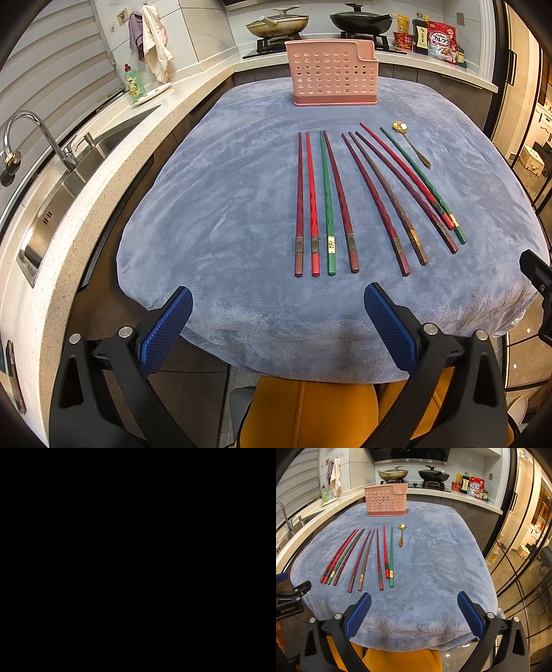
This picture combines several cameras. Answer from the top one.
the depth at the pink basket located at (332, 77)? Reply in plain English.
The depth is 338 millimeters.
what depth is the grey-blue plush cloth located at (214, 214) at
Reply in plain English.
253 millimeters or so.
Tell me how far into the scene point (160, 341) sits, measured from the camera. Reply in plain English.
Point (160, 341) sits about 70 millimeters away.
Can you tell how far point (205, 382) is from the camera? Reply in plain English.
Roughly 510 millimeters from the viewpoint.
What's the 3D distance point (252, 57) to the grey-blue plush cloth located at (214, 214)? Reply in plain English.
About 852 millimeters, straight-line.
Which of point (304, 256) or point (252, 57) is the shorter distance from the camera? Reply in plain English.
Point (304, 256) is in front.
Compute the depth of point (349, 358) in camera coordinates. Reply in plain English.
Around 151 millimeters.
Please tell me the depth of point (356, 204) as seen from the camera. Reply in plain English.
227 millimeters from the camera.
